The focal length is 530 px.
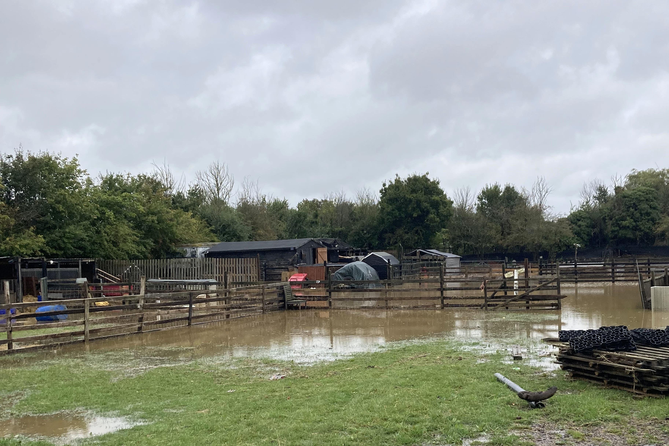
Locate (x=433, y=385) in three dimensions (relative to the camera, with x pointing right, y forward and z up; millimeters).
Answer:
(1497, 8078, -2449)

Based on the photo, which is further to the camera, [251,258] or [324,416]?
[251,258]

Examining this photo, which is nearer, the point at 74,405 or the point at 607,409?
the point at 607,409

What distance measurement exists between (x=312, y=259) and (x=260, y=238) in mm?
18440

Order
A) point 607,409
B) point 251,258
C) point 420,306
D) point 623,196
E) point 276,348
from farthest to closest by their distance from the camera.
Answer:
point 623,196 > point 251,258 > point 420,306 > point 276,348 > point 607,409

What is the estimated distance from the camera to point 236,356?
11.8 metres

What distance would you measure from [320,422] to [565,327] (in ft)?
36.6

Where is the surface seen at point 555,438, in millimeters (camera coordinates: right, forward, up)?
(2382, 5758, -2320)

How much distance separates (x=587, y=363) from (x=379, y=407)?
338 cm

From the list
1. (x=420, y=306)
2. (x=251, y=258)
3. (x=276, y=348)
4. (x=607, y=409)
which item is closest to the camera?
(x=607, y=409)

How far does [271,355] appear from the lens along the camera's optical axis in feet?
38.6

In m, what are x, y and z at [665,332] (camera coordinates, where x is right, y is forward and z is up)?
(5.36, 8.66, -1.78)

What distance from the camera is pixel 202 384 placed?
352 inches

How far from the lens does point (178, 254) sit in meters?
38.0

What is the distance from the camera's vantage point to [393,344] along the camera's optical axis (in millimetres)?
12969

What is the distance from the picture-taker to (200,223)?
4791 cm

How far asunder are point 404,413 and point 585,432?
2.04m

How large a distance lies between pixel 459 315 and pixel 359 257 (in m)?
21.6

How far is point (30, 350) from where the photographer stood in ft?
41.7

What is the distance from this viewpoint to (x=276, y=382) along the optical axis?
8.89 metres

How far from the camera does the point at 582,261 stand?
131ft

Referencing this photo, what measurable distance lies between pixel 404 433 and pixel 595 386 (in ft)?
11.6

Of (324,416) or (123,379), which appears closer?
(324,416)
